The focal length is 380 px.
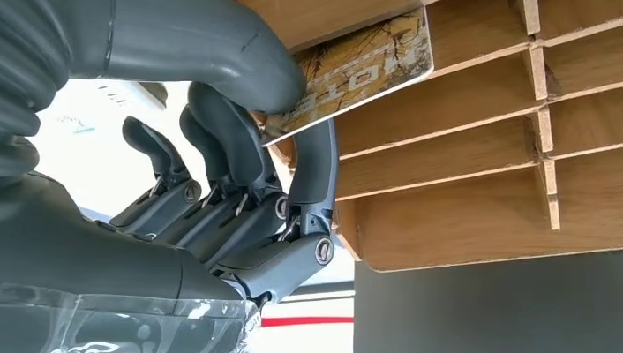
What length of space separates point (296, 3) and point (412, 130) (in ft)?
0.198

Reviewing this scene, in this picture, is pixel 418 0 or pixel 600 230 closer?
pixel 418 0

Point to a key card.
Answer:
(357, 78)

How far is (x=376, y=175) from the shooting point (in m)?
0.174

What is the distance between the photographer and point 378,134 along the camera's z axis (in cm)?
14.7

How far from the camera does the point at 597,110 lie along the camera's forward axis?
137 mm

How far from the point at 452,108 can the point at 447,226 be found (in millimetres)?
81

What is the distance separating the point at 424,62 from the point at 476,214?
0.428ft

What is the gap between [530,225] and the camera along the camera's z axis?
180 mm

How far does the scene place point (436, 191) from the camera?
0.205m

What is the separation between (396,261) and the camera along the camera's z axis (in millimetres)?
201

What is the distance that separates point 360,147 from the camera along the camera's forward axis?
0.150 metres

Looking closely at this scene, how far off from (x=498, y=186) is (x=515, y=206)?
13 millimetres

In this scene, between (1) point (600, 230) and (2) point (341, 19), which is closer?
(2) point (341, 19)

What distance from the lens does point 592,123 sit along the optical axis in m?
0.137

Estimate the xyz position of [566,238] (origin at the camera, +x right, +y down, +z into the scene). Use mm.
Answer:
(114, 28, 172)

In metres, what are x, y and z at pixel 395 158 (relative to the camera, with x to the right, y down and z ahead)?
(0.038, -0.008, 0.172)
